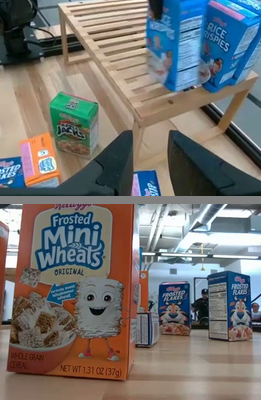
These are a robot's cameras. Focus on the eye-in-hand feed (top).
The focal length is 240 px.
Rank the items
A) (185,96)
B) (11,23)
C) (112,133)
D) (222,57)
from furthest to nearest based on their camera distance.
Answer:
(11,23), (112,133), (185,96), (222,57)

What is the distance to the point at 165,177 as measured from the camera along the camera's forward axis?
444 mm

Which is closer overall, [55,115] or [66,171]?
[55,115]

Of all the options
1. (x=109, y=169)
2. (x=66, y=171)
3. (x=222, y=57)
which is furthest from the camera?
(x=66, y=171)

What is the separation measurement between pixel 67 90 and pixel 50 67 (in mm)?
113

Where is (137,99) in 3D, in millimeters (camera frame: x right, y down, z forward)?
(10, 3, 347)

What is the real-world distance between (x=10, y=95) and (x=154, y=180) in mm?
423

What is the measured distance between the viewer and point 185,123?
1.811 ft

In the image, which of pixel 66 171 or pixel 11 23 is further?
pixel 11 23

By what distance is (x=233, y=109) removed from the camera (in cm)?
49.1

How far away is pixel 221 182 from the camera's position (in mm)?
61

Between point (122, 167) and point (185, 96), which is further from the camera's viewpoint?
point (185, 96)

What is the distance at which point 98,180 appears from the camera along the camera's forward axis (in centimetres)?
6.0

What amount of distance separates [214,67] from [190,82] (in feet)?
0.162

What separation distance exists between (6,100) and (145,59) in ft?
1.138

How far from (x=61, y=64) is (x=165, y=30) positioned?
43.5 cm

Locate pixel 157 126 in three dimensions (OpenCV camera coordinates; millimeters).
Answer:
(62, 66, 536)

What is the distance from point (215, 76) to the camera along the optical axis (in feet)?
1.173

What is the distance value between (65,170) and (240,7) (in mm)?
391

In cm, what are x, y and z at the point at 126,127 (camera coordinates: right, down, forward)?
(-0.9, 6.6, 52.5)

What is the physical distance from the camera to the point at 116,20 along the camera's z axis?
52.7 cm

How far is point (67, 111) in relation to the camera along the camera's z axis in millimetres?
379

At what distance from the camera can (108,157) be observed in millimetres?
75
